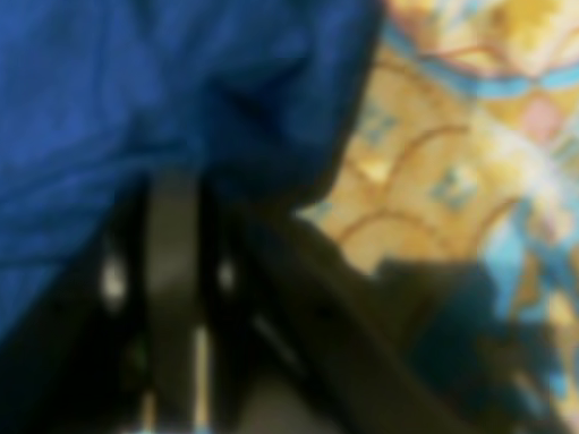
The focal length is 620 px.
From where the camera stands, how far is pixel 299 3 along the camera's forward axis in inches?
5.92

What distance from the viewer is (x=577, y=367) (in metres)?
0.178

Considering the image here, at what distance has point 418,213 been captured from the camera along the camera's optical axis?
178mm

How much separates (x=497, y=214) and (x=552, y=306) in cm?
2.8

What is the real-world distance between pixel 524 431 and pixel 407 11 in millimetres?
117

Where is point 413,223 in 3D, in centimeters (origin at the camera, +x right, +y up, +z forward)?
(3.2, -0.2, 17.7)

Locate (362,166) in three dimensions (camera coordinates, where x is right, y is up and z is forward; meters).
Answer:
(0.019, 0.014, 0.177)

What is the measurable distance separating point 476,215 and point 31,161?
118 mm

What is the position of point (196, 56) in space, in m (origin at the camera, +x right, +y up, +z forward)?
(-0.022, 0.037, 0.146)

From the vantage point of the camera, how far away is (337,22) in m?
0.152

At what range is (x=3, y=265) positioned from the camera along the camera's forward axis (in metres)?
0.137

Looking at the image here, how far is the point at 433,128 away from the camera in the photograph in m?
0.179

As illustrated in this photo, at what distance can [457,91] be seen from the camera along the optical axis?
0.589ft

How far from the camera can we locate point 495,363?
0.176 meters

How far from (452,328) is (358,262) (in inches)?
1.21

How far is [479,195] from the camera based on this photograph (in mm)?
179

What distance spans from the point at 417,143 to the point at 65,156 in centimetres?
9.4
